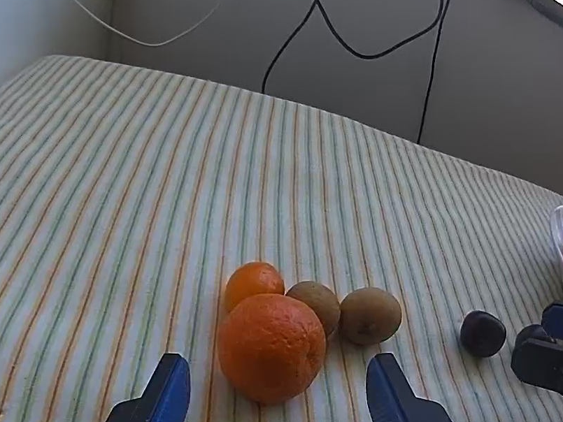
[request] If the image were rotated by two quarter turns, would the striped cloth near (67, 234) sit on the right or left?
[reply] Right.
[request] Which half of the photo could be discarded by mistake without losing the part of the striped cloth near (67, 234), left or right?
[reply] Right.
